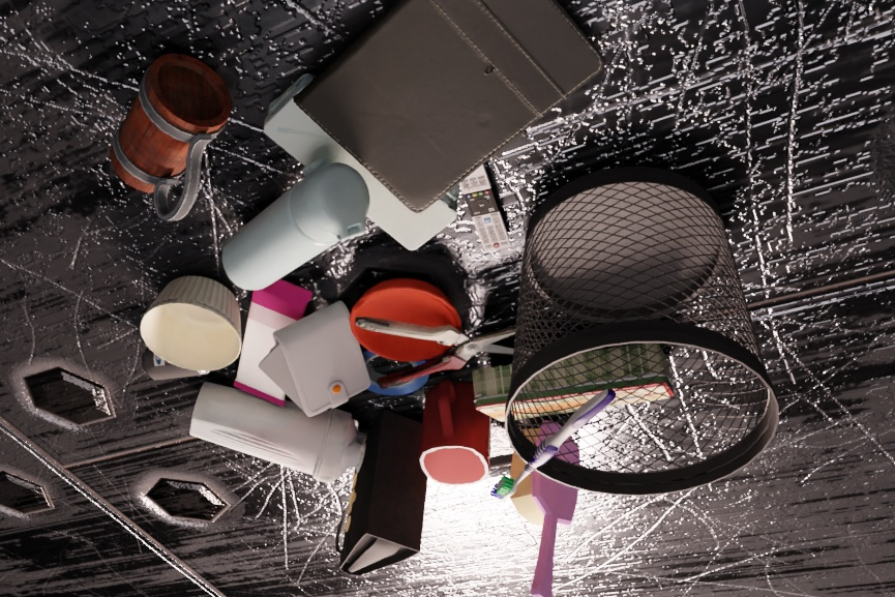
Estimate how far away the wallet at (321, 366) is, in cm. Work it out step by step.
Edges: (259, 367), (350, 322)
Physical span parallel to the image plane ≈ 11.5 cm
Span in the image = √((350 − 259)² + (367 − 322)²) = 102 px
Focal length ≈ 950 px
Depth = focal length × physical span ÷ span in the image = 950 × 11.5 ÷ 102 = 107.1 cm
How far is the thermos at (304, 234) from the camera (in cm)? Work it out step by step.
Edges: (222, 267), (365, 184)
Physical span parallel to the image plane ≈ 15.9 cm
Span in the image = √((365 − 222)² + (267 − 184)²) = 165 px
Depth = focal length × physical span ÷ span in the image = 950 × 15.9 ÷ 165 = 91.5 cm
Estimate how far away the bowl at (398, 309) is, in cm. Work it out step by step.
Edges: (349, 318), (461, 318)
Physical span parallel to the image plane ≈ 12.4 cm
Span in the image = 461 − 349 = 112 px
Depth = focal length × physical span ÷ span in the image = 950 × 12.4 ÷ 112 = 105.2 cm
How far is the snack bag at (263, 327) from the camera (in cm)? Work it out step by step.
Edges: (285, 280), (255, 395)
Physical span parallel to the image plane ≈ 14.0 cm
Span in the image = √((285 − 255)² + (395 − 280)²) = 119 px
Depth = focal length × physical span ÷ span in the image = 950 × 14.0 ÷ 119 = 111.8 cm
